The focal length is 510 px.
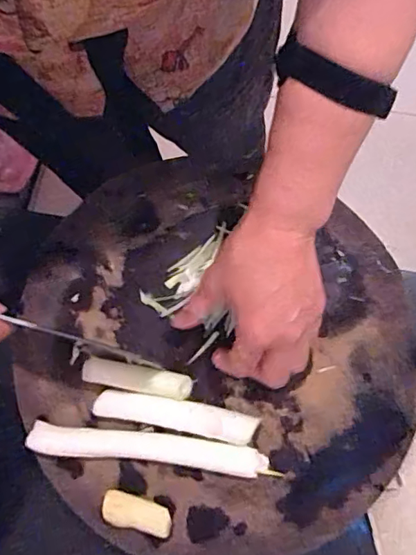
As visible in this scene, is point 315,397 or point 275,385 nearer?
point 275,385

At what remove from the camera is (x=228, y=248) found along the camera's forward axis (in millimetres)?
383

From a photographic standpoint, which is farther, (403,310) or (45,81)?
(403,310)

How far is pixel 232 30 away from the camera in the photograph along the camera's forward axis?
0.412m

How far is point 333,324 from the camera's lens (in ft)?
1.531

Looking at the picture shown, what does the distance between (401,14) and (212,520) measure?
0.407 metres

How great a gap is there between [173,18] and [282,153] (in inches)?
5.48

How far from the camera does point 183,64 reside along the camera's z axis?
0.409 metres

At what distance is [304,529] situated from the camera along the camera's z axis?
446 mm

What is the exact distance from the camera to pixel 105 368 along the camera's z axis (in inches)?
18.23

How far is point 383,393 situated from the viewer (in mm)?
455

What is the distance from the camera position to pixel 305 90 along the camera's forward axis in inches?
12.32

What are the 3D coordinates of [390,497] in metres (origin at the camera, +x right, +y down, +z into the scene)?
(0.155, 0.183, 0.462)

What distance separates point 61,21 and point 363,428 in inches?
15.29

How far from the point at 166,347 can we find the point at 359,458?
0.616ft

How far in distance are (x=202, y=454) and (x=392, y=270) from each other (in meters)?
0.231

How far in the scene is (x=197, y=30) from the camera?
0.389 meters

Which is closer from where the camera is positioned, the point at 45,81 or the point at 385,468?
the point at 45,81

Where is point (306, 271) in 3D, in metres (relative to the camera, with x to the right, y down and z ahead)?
(0.074, -0.006, 0.385)

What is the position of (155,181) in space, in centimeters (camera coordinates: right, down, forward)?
(-5.2, -9.6, 49.6)

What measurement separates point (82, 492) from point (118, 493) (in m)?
0.037
